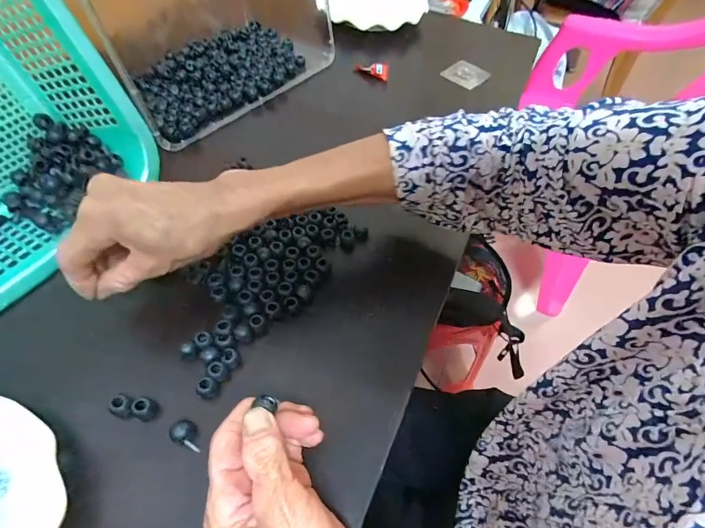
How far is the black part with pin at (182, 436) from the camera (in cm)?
27.1
